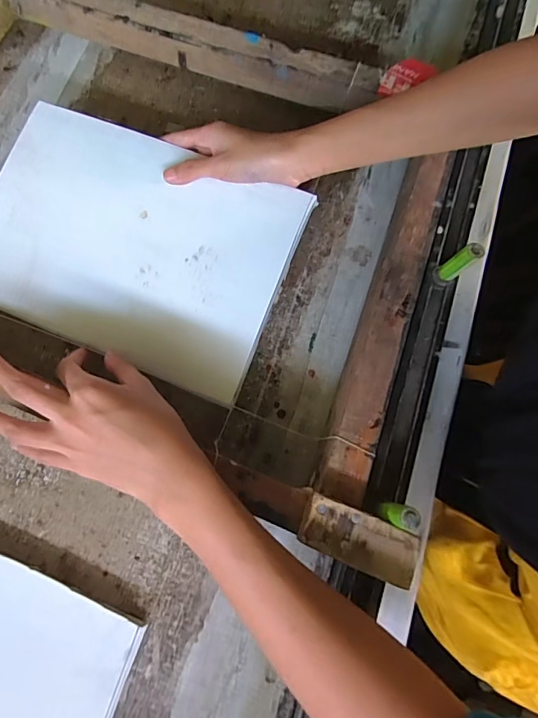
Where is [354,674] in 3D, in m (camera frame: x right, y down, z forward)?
(0.038, 0.154, 0.250)

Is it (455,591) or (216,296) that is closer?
(216,296)

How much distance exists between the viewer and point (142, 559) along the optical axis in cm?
33.2

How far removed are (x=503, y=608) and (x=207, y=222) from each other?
37.0 cm

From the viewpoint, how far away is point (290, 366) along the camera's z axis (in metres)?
0.381

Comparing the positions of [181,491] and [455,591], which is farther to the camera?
[455,591]

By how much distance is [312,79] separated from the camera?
396 millimetres

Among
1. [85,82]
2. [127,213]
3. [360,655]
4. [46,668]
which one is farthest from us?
[85,82]

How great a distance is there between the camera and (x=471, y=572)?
1.310 ft

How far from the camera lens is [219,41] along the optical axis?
382mm

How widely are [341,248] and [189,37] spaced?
25.3 centimetres

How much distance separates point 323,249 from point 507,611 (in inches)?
12.07

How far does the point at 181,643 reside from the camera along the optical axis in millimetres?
327

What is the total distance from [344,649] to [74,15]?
0.567m

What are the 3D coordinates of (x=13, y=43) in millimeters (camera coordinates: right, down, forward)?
(-284, -353, 404)

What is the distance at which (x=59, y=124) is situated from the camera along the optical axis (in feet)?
1.143

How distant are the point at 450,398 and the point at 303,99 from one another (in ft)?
1.012

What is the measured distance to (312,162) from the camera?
13.82 inches

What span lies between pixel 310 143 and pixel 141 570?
1.147ft

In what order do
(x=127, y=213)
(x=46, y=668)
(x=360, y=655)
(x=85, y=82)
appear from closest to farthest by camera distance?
1. (x=360, y=655)
2. (x=46, y=668)
3. (x=127, y=213)
4. (x=85, y=82)

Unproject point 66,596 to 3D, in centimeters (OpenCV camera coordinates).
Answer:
(-14.5, 16.4, 30.6)

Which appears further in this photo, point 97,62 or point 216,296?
point 97,62

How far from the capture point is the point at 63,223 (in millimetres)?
351
